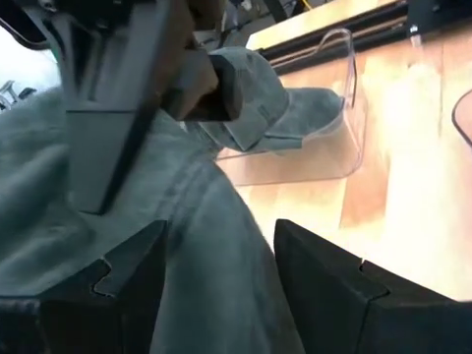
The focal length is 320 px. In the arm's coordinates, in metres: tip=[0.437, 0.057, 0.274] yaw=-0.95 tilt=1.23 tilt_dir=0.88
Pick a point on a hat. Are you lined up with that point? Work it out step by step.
Hat: pixel (202, 226)
Going straight down, the gripper lands at: (224, 235)
Gap right in the image: about -0.004 m
Gap up in the image: about 0.002 m
Image right, in the arm's axes = (cos(yaw), sin(yaw)) = (cos(-0.95), sin(-0.95)) = (0.582, -0.813)
Image up, in the arm's axes = (-sin(yaw), cos(yaw)) = (0.813, 0.582)
Move = gap right * image right + gap up * image up = -0.004 * (0.582, -0.813) + 0.002 * (0.813, 0.582) = (-0.001, 0.004) m
New position = tip + move = (0.437, 0.057) + (-0.001, 0.004) = (0.436, 0.061) m
Distance to move = sqrt((-0.001)^2 + 0.004^2) = 0.004 m
Lined up (within 0.02 m)? 0.004 < 0.02, so yes
